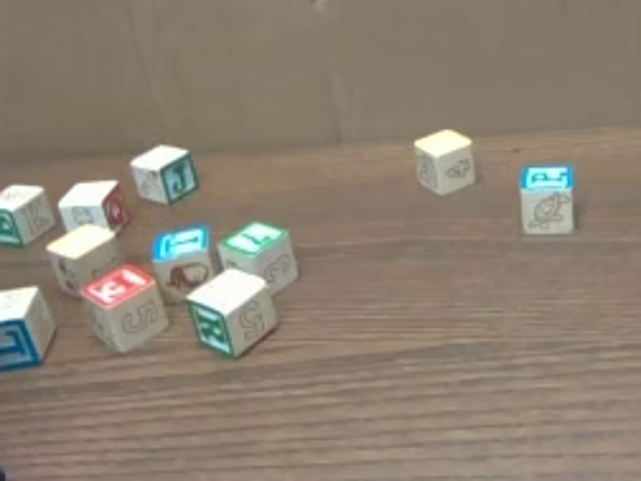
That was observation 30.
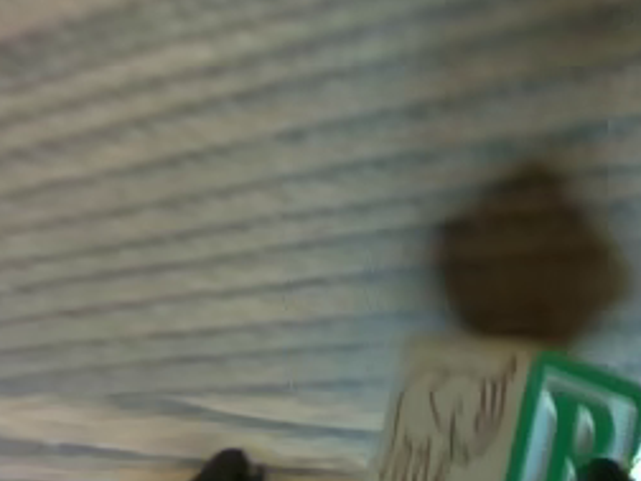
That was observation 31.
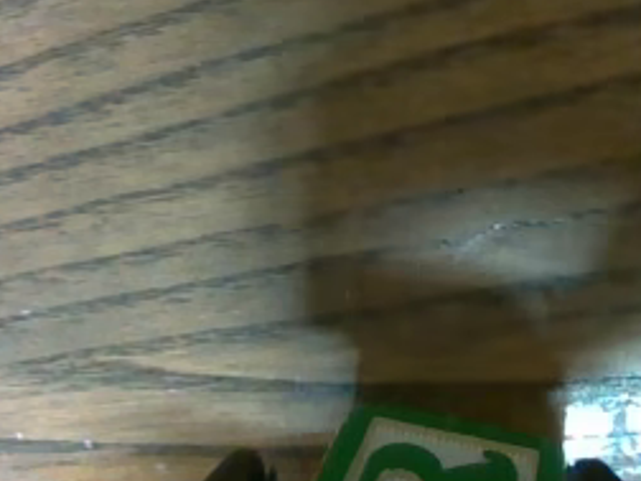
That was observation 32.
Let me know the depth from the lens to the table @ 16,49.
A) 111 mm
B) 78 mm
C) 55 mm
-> A
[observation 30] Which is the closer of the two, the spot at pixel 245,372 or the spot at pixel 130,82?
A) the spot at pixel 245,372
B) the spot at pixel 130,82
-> A
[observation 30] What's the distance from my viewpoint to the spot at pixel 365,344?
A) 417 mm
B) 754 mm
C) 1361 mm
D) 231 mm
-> A
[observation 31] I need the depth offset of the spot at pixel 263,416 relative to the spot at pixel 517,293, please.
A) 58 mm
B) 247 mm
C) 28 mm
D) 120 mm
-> C
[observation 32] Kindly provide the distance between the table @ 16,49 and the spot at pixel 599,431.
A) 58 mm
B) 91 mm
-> B
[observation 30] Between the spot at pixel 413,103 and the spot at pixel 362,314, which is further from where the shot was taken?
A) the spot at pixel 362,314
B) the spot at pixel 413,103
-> B
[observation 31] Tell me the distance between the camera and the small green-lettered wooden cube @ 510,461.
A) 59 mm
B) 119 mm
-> B
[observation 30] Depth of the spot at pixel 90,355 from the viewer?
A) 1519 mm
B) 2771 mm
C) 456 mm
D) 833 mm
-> C
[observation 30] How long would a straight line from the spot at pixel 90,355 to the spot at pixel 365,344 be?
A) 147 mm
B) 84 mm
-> A
